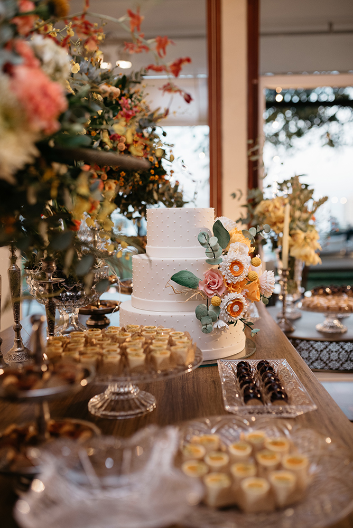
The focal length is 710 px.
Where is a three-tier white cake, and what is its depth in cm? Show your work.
Position in the image: (159, 272)
Endpoints: (159, 208), (204, 358)
Apparent span = √((204 − 159)² + (358 − 208)²) = 157 px
Real span ≈ 37.1 cm
Distance from the camera = focal length × real span / apparent span = 710 × 37.1 / 157 = 167.8 cm
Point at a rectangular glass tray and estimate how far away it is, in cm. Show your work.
Position in the image: (267, 408)
Endpoints: (221, 382), (316, 406)
Apparent span = √((316 − 221)² + (406 − 382)²) = 98 px
Real span ≈ 18.7 cm
Distance from the camera = focal length × real span / apparent span = 710 × 18.7 / 98 = 135.5 cm
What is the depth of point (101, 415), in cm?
130.7
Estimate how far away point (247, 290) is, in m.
1.564
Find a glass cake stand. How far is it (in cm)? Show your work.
Position in the image: (130, 394)
Endpoints: (89, 411), (202, 359)
Apparent span = √((202 − 89)² + (411 − 359)²) = 124 px
Real span ≈ 23.6 cm
Distance from the camera = focal length × real span / apparent span = 710 × 23.6 / 124 = 135.1 cm
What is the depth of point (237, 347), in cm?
167.3
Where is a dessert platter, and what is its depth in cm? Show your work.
Position in the image: (127, 363)
Endpoints: (52, 360), (202, 361)
Apparent span = √((202 − 52)² + (361 − 360)²) = 150 px
Real span ≈ 28.2 cm
Distance from the camera = focal length × real span / apparent span = 710 × 28.2 / 150 = 133.5 cm
